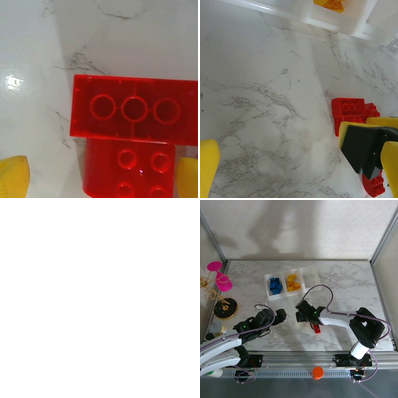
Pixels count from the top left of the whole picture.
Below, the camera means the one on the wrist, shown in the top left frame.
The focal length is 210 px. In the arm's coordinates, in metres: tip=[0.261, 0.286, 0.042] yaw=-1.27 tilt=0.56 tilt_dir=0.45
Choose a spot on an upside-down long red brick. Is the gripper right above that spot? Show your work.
Upside-down long red brick: at (136, 110)
Going straight down, the gripper lands at: (105, 162)
Error right in the image ≈ 0.016 m
Error up in the image ≈ 0.027 m
Image right, in the arm's axes = (cos(yaw), sin(yaw)) = (cos(-1.27), sin(-1.27)) = (0.296, -0.955)
Image up, in the arm's axes = (-sin(yaw), cos(yaw)) = (0.955, 0.296)
Move = error right · image right + error up · image up = 0.016 · (0.296, -0.955) + 0.027 · (0.955, 0.296) = (0.031, -0.007) m
Goal = tip + move = (0.261, 0.286) + (0.031, -0.007) = (0.292, 0.279) m
Length of the move = √(0.031² + (-0.007)²) = 0.032 m
Lined up (within 0.02 m)? 0.032 ≥ 0.02, so no
